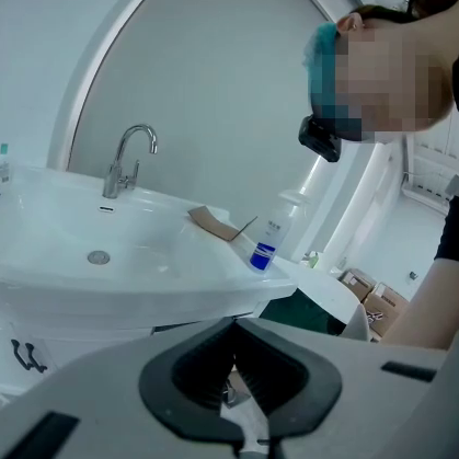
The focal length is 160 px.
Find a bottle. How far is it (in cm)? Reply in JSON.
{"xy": [280, 221], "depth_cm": 41.9}
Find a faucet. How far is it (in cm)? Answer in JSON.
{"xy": [115, 181], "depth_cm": 46.2}
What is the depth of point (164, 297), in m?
0.244
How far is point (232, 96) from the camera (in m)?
0.703
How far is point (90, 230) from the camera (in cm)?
40.7
